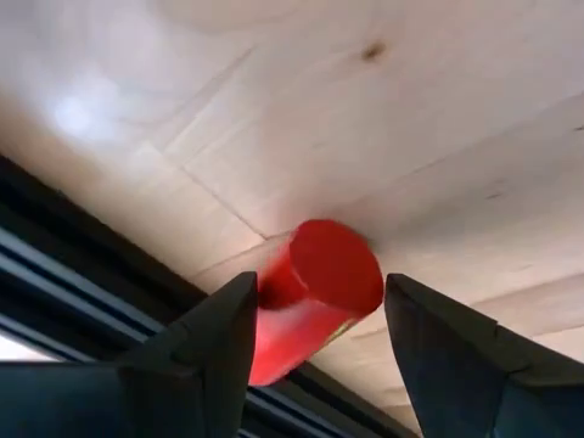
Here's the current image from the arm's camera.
(1) How far from the red cylinder at pixel [318, 282] is the spot at [0, 82]? Roughly is fine.
Solution: Best guess: 92 millimetres.
(2) Please report the distance between the lens and the red cylinder at pixel [318, 282]. Roughly is fine.
Solution: 100 millimetres from the camera.
(3) what's the real distance the spot at [239, 34] to the spot at [561, 212]
Roughly is fine.
Solution: About 90 millimetres.
